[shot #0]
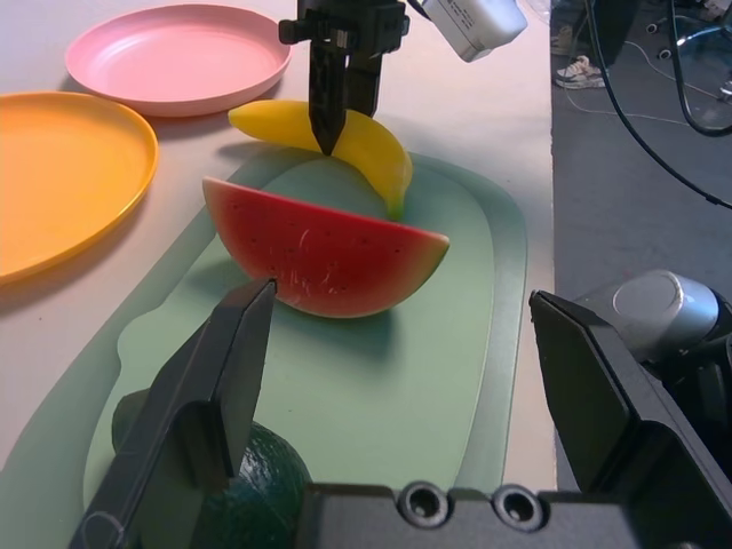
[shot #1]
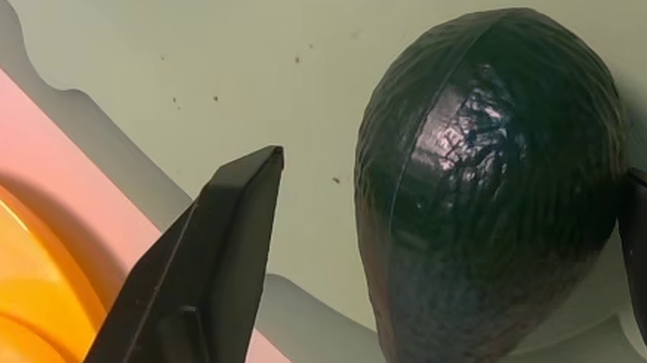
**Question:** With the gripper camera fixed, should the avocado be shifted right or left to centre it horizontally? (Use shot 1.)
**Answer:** Left

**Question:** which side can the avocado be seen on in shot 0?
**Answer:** Left

